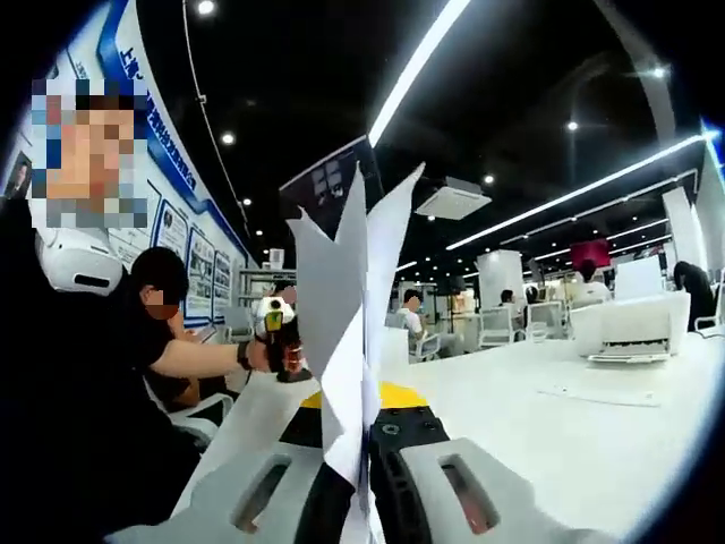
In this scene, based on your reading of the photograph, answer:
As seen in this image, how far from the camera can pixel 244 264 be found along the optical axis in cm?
513.4

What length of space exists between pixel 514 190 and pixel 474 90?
2124 mm

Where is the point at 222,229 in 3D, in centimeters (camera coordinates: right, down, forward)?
(-234.0, -77.0, 343.4)

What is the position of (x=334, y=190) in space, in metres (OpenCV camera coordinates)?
(-0.116, -0.347, 0.930)

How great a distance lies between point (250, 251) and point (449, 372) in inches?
230.01

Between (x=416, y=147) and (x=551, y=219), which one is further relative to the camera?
(x=551, y=219)

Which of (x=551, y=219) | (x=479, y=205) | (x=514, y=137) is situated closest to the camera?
(x=514, y=137)

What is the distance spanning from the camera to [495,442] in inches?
8.48

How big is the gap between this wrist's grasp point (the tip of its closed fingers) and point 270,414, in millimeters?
332

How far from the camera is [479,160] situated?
263.6 cm

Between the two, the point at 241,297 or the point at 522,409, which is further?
the point at 241,297

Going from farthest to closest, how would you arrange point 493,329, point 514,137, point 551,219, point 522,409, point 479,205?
point 551,219
point 479,205
point 493,329
point 514,137
point 522,409

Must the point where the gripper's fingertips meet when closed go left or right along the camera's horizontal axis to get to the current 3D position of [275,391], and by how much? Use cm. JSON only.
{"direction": "left", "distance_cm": 20.7}

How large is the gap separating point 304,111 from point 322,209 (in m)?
1.804

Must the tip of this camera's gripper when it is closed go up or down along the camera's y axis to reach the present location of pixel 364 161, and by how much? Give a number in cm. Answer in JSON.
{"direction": "up", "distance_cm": 48.3}

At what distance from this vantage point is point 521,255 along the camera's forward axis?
562.8 cm

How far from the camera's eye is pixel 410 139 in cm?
242.9

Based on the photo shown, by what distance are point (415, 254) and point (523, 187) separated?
314.3 cm

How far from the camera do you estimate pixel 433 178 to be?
10.232ft

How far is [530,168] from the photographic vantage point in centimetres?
254.0

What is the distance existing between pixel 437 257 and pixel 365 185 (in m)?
5.080

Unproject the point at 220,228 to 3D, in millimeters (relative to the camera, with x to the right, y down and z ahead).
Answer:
(-2318, -769, 3328)

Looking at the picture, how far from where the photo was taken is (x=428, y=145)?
2.500 metres

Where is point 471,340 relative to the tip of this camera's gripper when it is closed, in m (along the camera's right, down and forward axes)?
(1.548, 0.876, 2.962)

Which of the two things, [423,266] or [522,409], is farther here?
[423,266]

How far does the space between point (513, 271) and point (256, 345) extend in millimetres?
6511

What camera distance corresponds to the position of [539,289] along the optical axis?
257.8 cm
